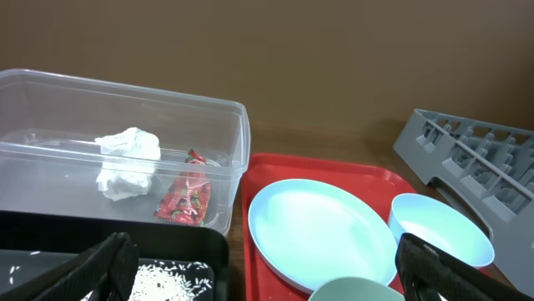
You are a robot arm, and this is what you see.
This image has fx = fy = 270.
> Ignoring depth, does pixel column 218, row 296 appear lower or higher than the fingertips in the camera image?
In the camera image, pixel column 218, row 296 appears lower than the fingertips.
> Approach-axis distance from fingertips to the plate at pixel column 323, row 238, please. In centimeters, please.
Projected onto the approach axis, the distance from the fingertips to the plate at pixel column 323, row 238 comes to 19 centimeters.
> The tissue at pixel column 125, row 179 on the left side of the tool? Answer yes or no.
yes
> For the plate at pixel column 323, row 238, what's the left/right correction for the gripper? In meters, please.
To line the gripper up with the plate at pixel column 323, row 238, it needs to move 0.07 meters right.
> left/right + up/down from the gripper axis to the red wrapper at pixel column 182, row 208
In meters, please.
To center the red wrapper at pixel column 182, row 208 on the tool axis, the gripper moves 0.10 meters left and 0.13 meters down.
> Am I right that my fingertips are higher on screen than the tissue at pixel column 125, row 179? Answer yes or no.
No.
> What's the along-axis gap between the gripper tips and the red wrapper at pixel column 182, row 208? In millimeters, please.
The red wrapper at pixel column 182, row 208 lies ahead of the gripper tips, along the gripper axis, by 185 millimeters.
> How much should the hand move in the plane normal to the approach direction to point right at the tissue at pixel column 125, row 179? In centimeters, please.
To center the tissue at pixel column 125, row 179 on the tool axis, the gripper moves 17 centimeters left and 10 centimeters down.
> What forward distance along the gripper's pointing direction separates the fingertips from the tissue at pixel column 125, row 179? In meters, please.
Ignoring sideways offset, the tissue at pixel column 125, row 179 is ahead of the fingertips along the gripper's pointing direction by 0.20 meters.
